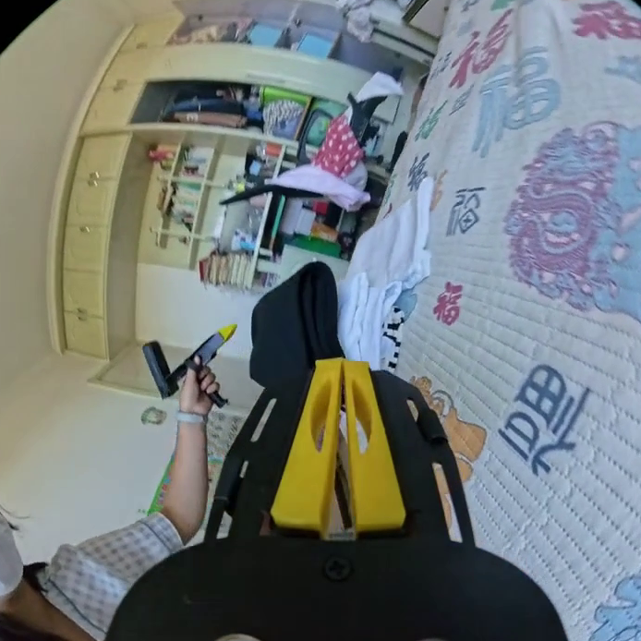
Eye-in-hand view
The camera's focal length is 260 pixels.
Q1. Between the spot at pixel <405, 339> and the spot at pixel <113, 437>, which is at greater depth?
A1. the spot at pixel <113, 437>

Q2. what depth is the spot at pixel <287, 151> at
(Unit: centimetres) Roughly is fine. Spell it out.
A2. one hundred forty-three centimetres

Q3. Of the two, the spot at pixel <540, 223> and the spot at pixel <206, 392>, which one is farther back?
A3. the spot at pixel <206, 392>

